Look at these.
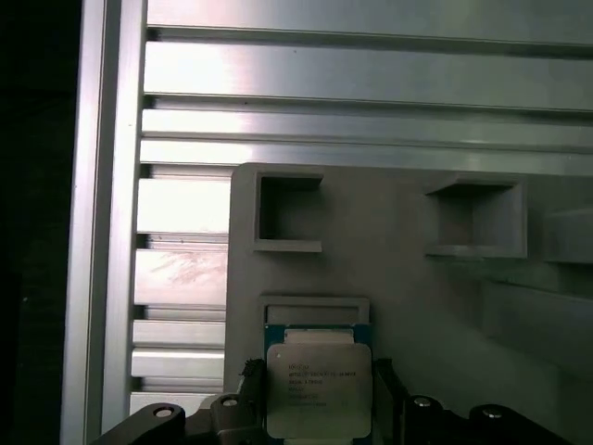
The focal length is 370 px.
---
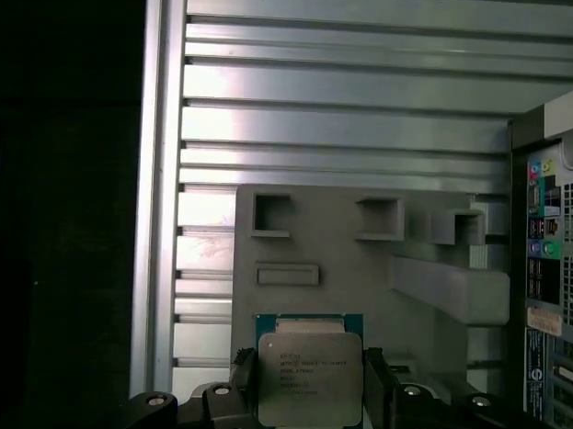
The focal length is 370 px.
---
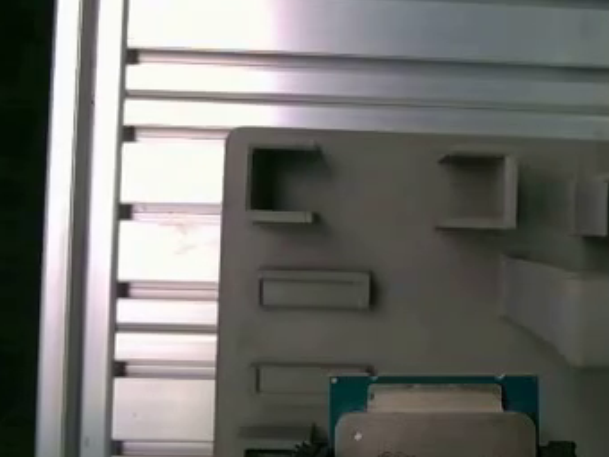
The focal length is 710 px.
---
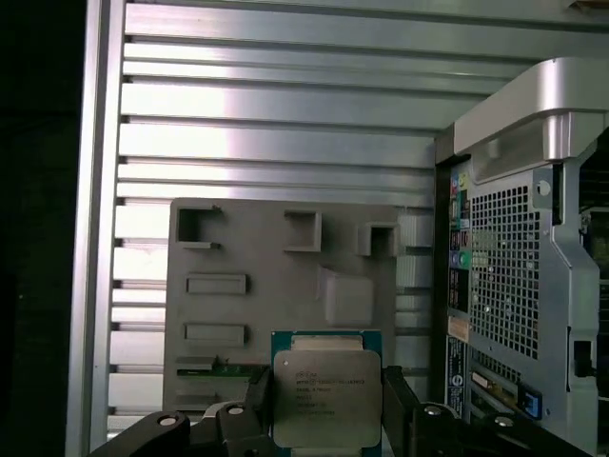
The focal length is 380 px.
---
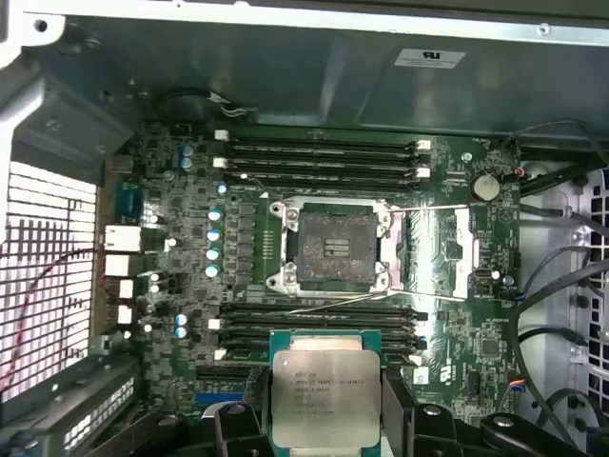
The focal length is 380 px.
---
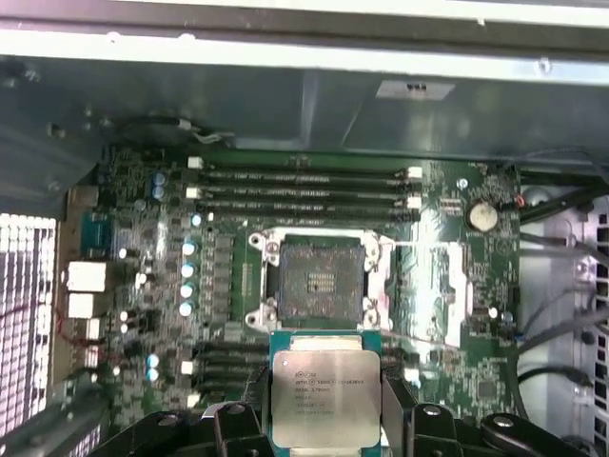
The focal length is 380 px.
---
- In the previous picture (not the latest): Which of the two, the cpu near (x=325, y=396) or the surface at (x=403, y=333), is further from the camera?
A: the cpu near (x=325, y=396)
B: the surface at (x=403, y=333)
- B
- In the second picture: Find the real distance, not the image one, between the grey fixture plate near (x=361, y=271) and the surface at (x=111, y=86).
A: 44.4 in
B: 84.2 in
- A
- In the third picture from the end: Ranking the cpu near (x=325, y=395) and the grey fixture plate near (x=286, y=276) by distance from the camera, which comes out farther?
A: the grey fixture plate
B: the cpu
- A
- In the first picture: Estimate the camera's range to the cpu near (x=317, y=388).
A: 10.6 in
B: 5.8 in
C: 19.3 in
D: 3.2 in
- B
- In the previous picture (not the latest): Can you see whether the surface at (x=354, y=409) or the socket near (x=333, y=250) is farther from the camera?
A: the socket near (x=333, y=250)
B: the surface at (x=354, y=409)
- A
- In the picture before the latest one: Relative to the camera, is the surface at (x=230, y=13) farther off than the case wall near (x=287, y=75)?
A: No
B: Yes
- A
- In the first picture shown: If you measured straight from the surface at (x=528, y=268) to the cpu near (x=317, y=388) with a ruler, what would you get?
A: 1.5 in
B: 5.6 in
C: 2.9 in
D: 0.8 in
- B
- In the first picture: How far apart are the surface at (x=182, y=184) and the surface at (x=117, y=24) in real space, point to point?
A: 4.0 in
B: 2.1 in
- A
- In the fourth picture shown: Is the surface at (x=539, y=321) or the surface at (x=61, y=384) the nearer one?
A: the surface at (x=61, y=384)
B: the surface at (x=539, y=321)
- B
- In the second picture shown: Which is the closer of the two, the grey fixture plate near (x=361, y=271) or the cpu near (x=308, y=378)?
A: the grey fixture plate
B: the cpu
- B
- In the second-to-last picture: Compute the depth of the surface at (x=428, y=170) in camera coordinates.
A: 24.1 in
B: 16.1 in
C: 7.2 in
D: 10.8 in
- D
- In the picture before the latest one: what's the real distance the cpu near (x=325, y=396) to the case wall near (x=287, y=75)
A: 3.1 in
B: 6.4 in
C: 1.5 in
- B
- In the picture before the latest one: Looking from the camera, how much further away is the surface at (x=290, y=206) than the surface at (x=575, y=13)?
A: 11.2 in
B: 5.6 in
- B
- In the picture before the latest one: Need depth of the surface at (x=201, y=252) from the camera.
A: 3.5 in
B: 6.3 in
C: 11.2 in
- C
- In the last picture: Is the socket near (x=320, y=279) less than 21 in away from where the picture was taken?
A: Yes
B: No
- A
